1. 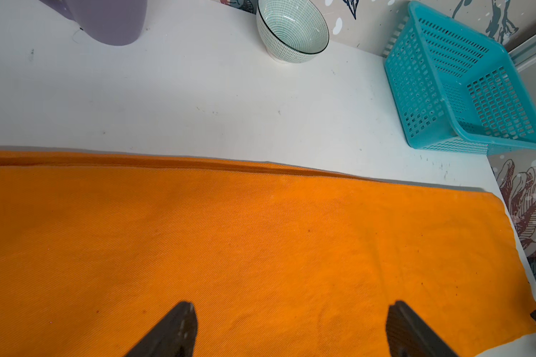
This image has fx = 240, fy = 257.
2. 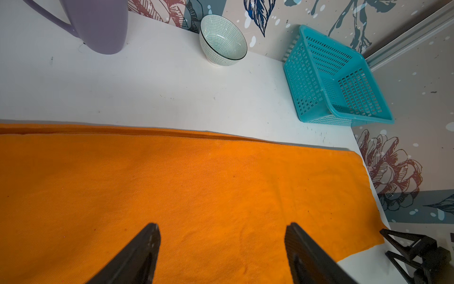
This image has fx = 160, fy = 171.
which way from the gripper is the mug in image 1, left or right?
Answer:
Left.
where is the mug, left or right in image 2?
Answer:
Left.
